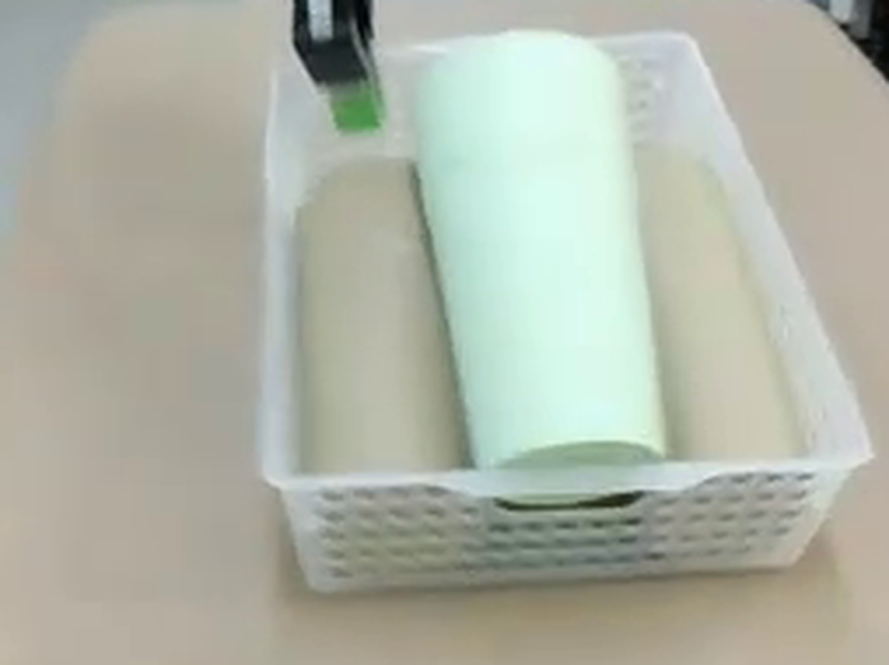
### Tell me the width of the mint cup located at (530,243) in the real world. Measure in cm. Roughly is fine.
Side to side, the width of the mint cup located at (530,243) is about 7 centimetres.

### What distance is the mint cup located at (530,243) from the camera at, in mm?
In this image, the depth of the mint cup located at (530,243) is roughly 424 millimetres.

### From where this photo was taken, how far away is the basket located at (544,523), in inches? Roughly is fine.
The range from the camera to the basket located at (544,523) is 17 inches.

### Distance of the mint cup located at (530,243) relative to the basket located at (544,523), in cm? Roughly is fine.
The direct distance between the basket located at (544,523) and the mint cup located at (530,243) works out to 10 centimetres.

